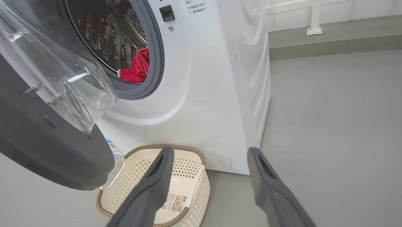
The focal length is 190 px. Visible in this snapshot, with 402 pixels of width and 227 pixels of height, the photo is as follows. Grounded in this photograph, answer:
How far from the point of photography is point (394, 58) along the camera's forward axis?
71.6cm

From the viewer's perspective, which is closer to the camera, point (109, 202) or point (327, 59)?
point (109, 202)

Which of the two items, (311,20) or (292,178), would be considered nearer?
(292,178)

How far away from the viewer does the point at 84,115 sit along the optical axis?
0.281 m

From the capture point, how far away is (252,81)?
440mm

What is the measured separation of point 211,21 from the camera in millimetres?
269

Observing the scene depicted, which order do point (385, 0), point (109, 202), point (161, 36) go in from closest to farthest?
1. point (161, 36)
2. point (109, 202)
3. point (385, 0)

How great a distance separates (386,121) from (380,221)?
31.8cm

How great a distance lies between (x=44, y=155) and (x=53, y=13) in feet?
1.291

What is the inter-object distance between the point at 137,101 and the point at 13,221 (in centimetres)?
76.0

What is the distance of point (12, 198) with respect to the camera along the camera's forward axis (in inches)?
31.85

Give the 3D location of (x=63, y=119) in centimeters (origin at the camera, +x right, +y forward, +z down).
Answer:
(-17.9, 24.2, 0.8)

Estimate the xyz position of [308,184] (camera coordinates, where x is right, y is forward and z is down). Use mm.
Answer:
(274, 459, 180)

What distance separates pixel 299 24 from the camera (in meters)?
0.982

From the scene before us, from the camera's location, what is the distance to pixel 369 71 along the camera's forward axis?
2.324 ft

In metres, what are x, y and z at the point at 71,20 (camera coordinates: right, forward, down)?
(-0.324, 0.470, -0.232)

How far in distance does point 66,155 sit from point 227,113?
0.892ft

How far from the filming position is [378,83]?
25.33 inches

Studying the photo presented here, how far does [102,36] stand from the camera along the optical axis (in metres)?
0.566

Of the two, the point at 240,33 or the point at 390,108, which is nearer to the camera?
the point at 240,33

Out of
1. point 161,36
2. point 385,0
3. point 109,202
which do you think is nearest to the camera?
point 161,36

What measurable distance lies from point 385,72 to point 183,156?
2.681ft

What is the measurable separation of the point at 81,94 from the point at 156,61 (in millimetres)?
150
